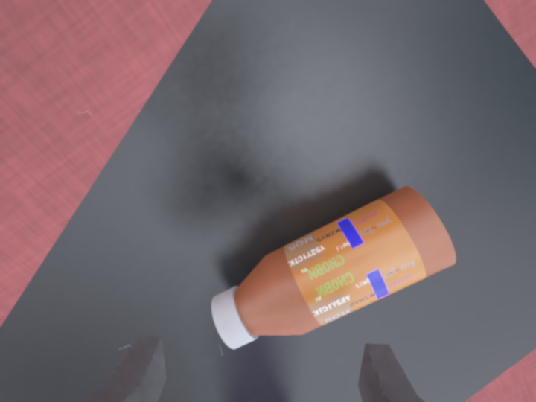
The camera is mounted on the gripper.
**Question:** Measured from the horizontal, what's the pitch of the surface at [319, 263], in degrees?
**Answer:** 53 degrees

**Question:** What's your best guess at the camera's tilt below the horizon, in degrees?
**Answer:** 66 degrees

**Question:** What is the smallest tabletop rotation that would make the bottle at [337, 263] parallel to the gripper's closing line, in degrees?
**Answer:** 29 degrees

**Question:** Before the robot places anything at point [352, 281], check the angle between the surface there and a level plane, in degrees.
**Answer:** 17 degrees

